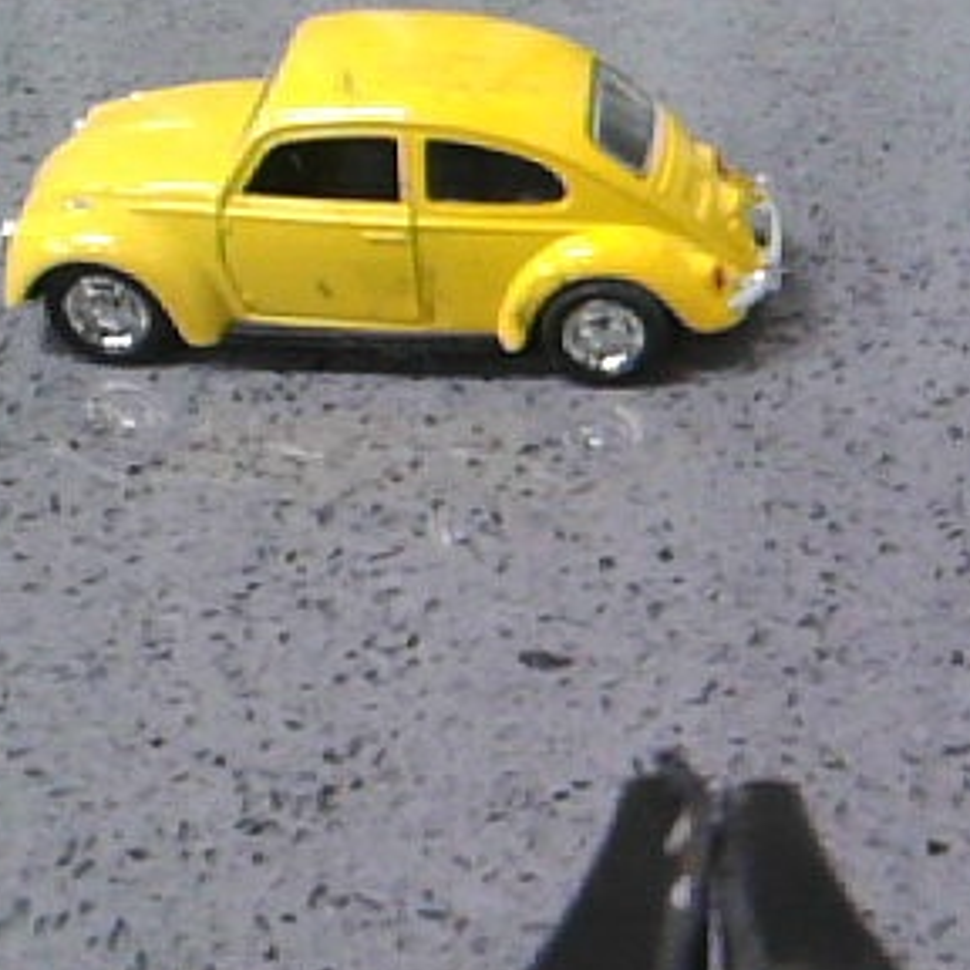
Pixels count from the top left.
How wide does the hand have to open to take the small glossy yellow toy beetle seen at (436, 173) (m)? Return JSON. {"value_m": 0.045}
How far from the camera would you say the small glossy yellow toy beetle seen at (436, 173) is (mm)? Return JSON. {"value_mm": 220}
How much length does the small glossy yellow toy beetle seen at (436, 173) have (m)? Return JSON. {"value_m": 0.105}
